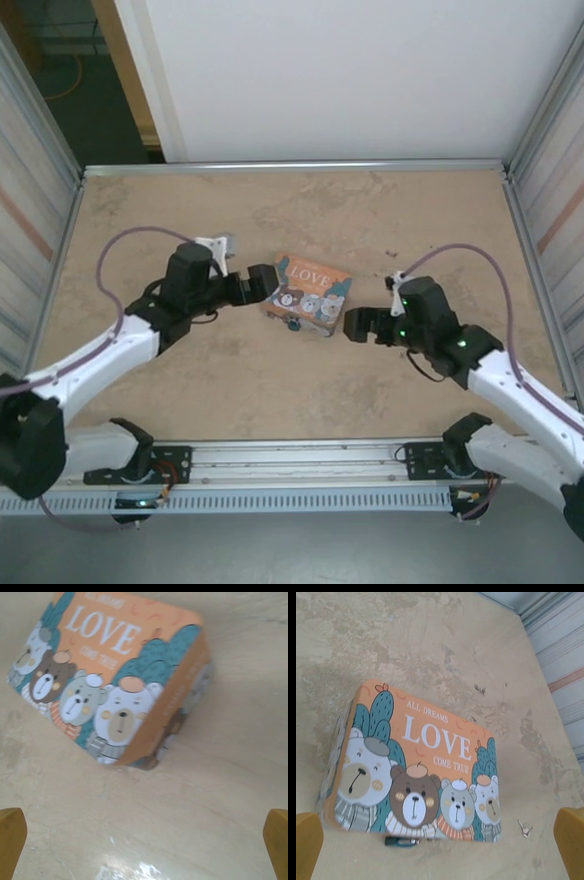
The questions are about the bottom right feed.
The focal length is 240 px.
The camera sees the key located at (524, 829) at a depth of 39.0 centimetres.
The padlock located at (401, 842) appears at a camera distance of 21.9 centimetres.
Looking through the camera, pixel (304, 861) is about 8.2 centimetres away.
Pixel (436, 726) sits 24.0 centimetres from the camera.
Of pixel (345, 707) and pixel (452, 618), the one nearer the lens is pixel (345, 707).
